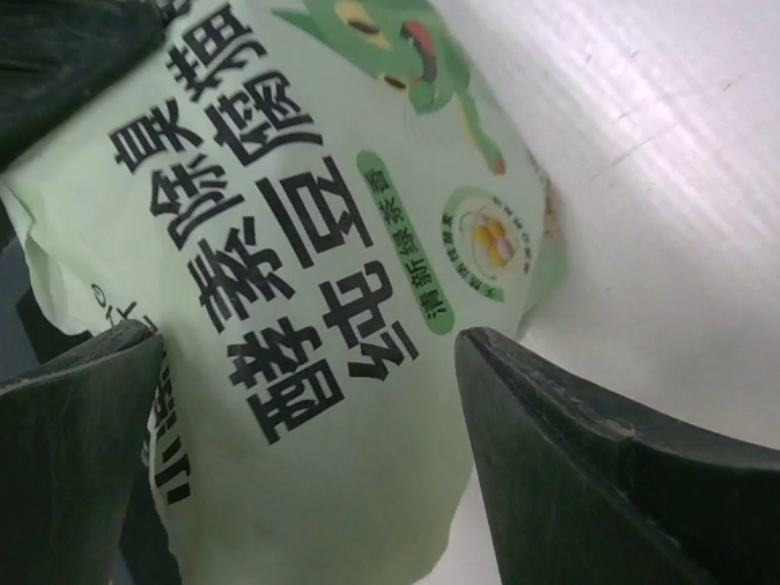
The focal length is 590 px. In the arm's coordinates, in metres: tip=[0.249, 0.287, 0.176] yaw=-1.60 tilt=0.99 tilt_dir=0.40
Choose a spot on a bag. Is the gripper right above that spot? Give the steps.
Bag: pixel (283, 203)
Spot straight below the gripper: (306, 329)
Error right in the picture ≈ -0.006 m
Error up in the picture ≈ 0.032 m
Picture right, in the arm's axes = (cos(yaw), sin(yaw)) = (cos(-1.60), sin(-1.60)) = (-0.029, -1.000)
Picture up, in the arm's axes = (-sin(yaw), cos(yaw)) = (1.000, -0.029)
Move = error right × picture right + error up × picture up = -0.006 × (-0.029, -1.000) + 0.032 × (1.000, -0.029) = (0.032, 0.005) m
Goal = tip + move = (0.249, 0.287) + (0.032, 0.005) = (0.281, 0.292) m
Length of the move = √(0.032² + 0.005²) = 0.032 m
Lined up (within 0.02 m)? 0.032 ≥ 0.02, so no
